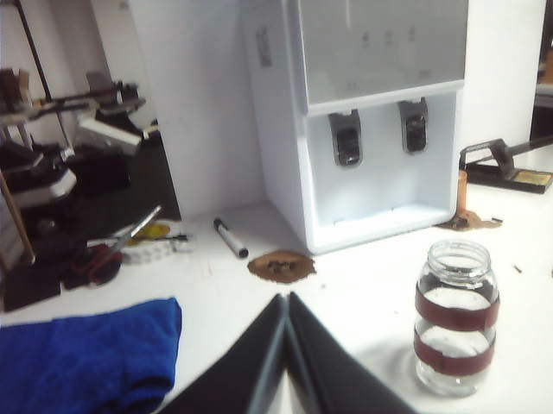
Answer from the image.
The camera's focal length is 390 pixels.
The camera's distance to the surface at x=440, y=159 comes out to 604 millimeters.
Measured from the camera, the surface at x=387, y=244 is 596 millimeters away.
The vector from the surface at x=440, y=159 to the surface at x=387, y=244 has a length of 154 millimeters.
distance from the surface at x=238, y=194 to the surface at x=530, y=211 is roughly 525 millimeters
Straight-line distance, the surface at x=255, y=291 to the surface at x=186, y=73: 417 millimeters.
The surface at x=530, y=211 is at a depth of 641 millimeters.
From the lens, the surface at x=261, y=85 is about 665 millimeters away.
